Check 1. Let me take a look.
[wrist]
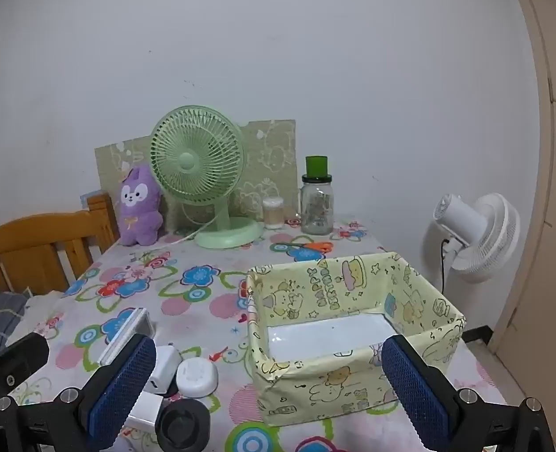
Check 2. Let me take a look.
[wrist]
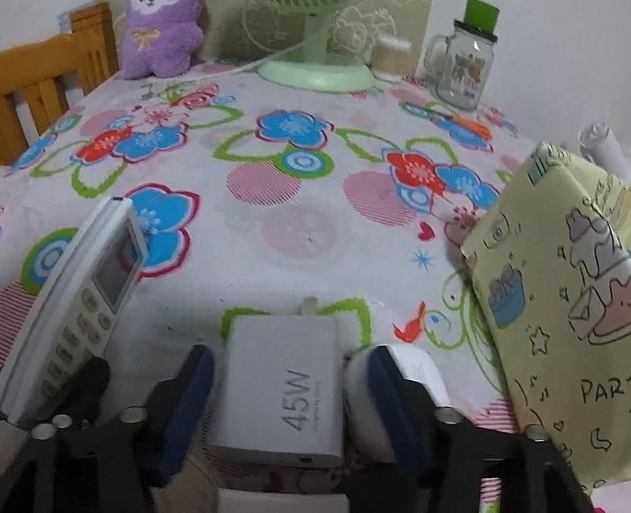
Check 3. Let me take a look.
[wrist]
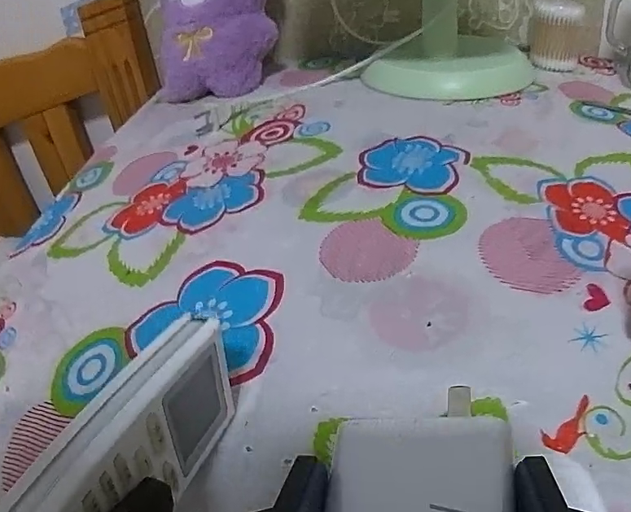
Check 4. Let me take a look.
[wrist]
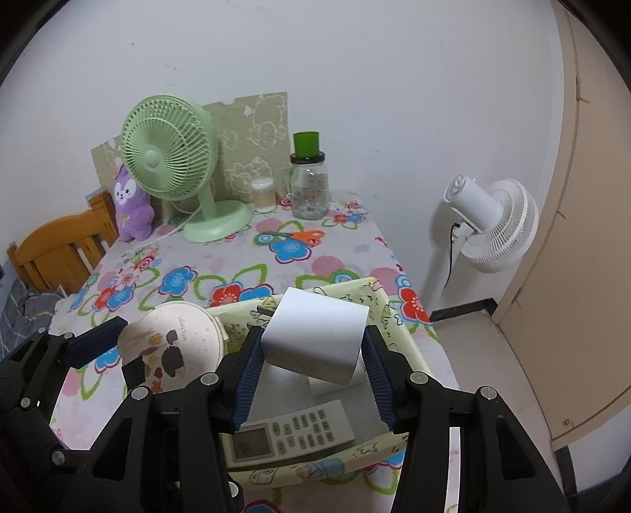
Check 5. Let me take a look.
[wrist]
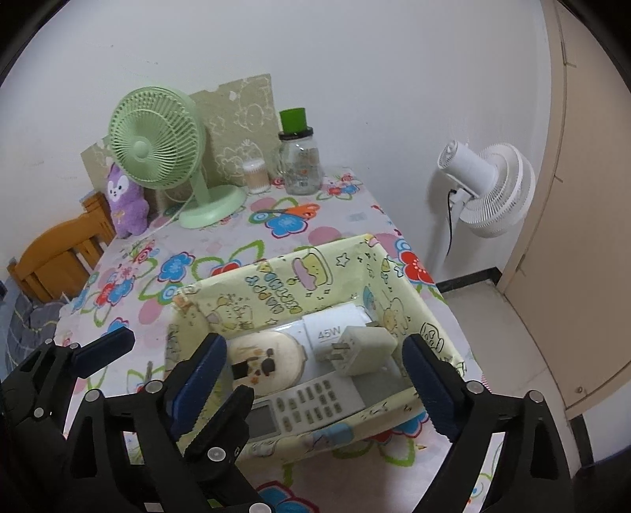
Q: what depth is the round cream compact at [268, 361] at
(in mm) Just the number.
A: 227
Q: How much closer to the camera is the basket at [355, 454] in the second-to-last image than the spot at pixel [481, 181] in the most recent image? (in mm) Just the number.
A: 366
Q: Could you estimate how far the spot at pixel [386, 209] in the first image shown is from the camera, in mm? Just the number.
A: 801
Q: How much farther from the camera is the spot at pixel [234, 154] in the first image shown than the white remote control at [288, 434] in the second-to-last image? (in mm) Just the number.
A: 337
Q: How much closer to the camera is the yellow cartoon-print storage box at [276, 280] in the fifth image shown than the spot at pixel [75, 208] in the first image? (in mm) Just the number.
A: 492
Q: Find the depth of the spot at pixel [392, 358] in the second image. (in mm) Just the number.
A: 107
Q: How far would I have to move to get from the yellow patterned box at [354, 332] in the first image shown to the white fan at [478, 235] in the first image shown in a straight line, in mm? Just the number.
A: 577
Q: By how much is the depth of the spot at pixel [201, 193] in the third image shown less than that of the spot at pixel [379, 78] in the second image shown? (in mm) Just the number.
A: 98
